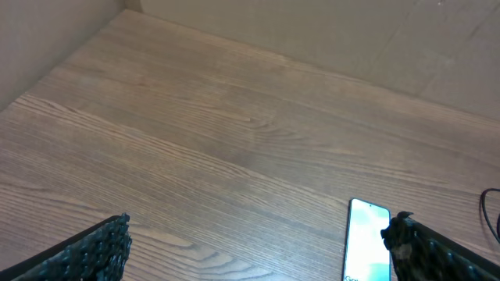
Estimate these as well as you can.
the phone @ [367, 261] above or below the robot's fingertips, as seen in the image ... below
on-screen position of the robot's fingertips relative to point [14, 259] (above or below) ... above
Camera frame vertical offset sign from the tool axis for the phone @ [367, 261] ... down
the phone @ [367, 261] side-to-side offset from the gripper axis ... right: 19.8 cm
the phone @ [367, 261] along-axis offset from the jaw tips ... 22.2 cm
